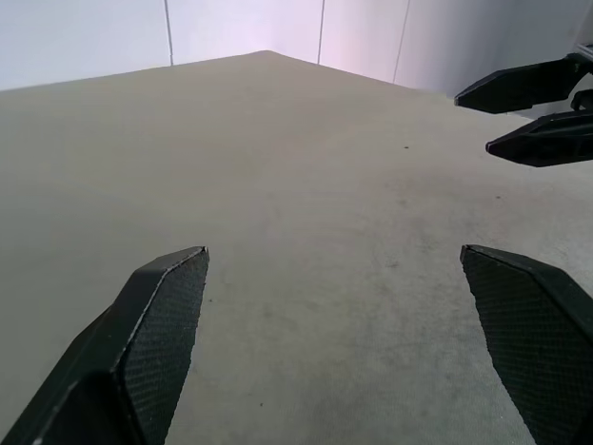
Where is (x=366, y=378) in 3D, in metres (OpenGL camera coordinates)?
(0.029, -0.065, -0.156)

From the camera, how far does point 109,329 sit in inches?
2.46

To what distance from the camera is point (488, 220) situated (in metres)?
0.262

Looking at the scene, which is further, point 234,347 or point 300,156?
point 300,156

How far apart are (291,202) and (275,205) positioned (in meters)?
0.013

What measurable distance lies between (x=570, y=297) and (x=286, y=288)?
0.143 meters

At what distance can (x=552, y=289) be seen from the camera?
7.0 cm

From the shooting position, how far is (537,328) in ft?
0.235

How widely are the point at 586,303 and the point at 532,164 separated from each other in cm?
15.3

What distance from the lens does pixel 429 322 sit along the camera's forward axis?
0.185 meters

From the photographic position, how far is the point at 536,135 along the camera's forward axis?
0.187 meters

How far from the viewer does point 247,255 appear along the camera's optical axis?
0.217 metres

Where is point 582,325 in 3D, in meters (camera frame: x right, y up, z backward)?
(0.048, -0.017, -0.062)

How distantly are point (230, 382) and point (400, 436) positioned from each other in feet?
0.219

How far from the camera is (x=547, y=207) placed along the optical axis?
0.283 metres

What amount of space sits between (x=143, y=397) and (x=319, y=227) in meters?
0.188

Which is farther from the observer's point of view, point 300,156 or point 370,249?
point 300,156

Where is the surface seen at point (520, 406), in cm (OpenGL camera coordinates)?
(4.6, -3.8, -7.6)

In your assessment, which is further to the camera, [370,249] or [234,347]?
[370,249]

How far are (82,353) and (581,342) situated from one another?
0.267 ft

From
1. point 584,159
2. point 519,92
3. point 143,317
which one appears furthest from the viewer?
point 519,92

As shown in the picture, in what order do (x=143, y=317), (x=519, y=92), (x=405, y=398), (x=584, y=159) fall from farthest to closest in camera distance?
(x=519, y=92)
(x=584, y=159)
(x=405, y=398)
(x=143, y=317)

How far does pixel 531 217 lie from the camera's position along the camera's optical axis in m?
0.270
